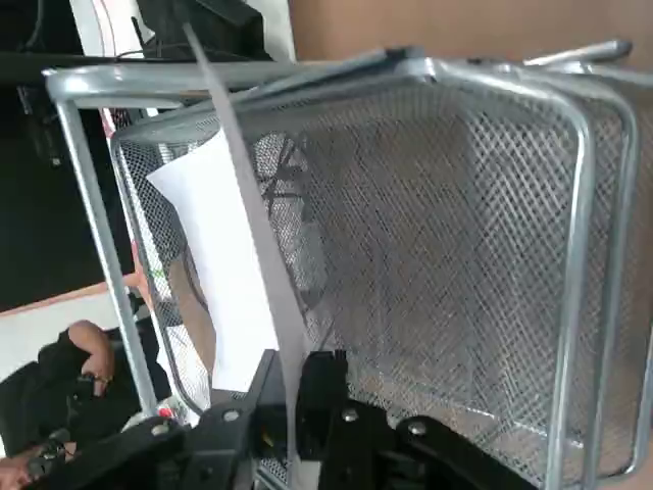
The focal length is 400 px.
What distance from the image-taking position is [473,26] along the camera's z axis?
0.287m

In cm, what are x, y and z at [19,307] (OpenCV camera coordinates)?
(-41.1, 7.8, 51.9)

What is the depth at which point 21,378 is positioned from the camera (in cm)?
138.1

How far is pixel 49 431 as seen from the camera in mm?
1323

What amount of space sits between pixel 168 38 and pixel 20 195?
28.0 centimetres

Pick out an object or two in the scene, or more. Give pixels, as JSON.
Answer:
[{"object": "file organizer", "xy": [428, 246]}]

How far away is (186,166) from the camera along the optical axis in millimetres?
300

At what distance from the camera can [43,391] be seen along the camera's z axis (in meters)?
1.361

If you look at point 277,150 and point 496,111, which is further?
point 277,150

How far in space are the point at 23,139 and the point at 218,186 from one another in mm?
391

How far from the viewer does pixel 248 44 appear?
421 mm

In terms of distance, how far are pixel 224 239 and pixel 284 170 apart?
0.295 feet

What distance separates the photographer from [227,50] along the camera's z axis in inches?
16.64

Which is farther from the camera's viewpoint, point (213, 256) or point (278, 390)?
point (213, 256)

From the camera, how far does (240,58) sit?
1.365 feet

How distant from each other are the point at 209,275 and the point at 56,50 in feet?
1.408

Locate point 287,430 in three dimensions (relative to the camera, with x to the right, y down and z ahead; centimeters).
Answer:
(-1.2, 5.2, 11.4)

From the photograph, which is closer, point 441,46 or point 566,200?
point 566,200
